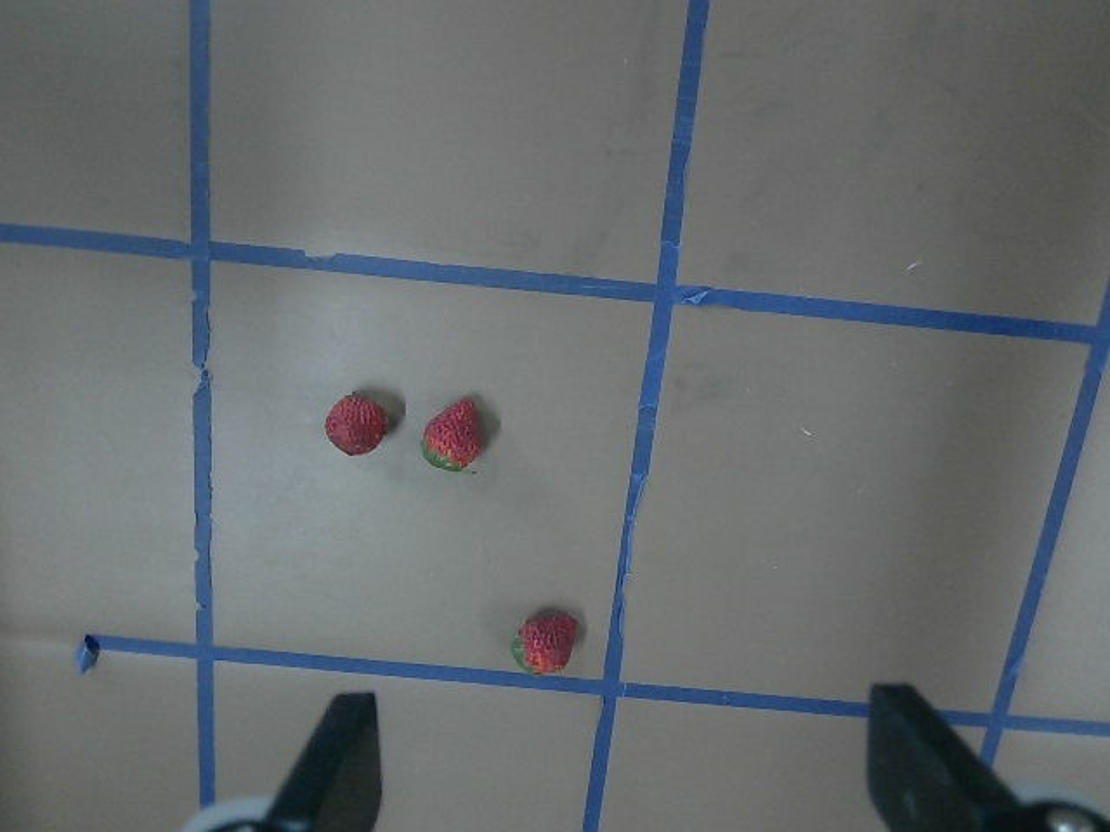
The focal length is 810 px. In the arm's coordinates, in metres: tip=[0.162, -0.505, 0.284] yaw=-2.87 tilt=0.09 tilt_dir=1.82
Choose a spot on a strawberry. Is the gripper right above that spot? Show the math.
Strawberry: pixel (356, 423)
Where the gripper would land: (585, 423)
Gap right in the picture ≈ -0.118 m
Gap up in the picture ≈ 0.007 m
Picture right, in the arm's axes = (cos(yaw), sin(yaw)) = (cos(-2.87), sin(-2.87)) = (-0.963, -0.268)
Picture up, in the arm's axes = (-sin(yaw), cos(yaw)) = (0.268, -0.963)
Move = gap right × picture right + gap up × picture up = -0.118 × (-0.963, -0.268) + 0.007 × (0.268, -0.963) = (0.116, 0.025) m
New position = tip + move = (0.162, -0.505) + (0.116, 0.025) = (0.278, -0.480) m
Length of the move = √(0.116² + 0.025²) = 0.119 m
Lined up (within 0.02 m)? 0.119 ≥ 0.02, so no
